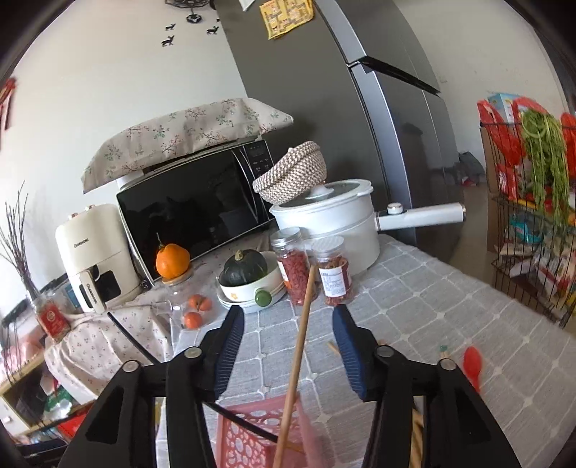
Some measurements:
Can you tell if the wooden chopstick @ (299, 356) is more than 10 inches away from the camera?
No
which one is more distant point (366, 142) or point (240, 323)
point (366, 142)
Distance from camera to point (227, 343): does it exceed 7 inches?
No
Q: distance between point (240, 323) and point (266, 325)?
Best guess: 12.1 inches.
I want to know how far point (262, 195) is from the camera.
Looks like 18.3 inches.
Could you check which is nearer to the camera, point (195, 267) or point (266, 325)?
Point (266, 325) is nearer the lens.
